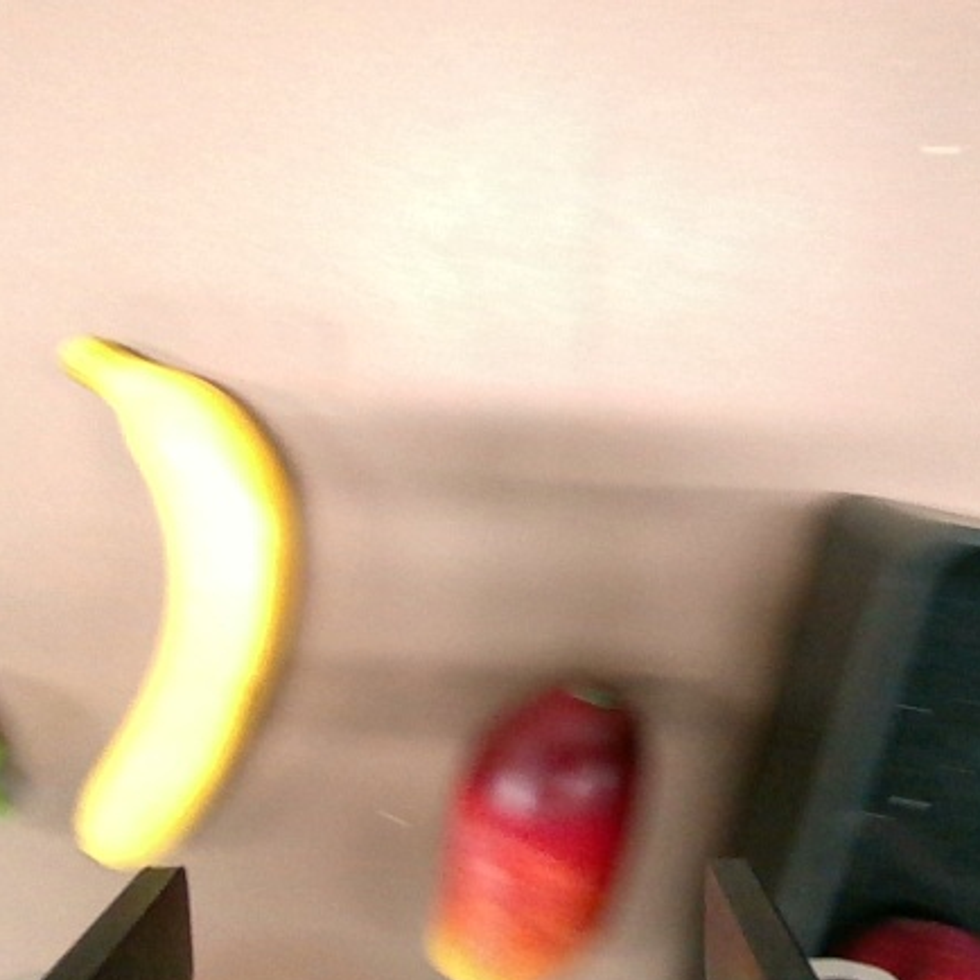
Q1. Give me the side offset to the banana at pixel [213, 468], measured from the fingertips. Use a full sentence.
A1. The TCP must translate sideways to align with the banana at pixel [213, 468], by 84 mm left.

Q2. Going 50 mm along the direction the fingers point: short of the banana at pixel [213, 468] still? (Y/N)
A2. Y

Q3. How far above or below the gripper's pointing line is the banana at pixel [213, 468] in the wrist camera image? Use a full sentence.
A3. In the wrist view, the vertical jog that puts the tool tip in line with the banana at pixel [213, 468] is 78 mm up.

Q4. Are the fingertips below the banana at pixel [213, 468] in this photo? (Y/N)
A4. Y.

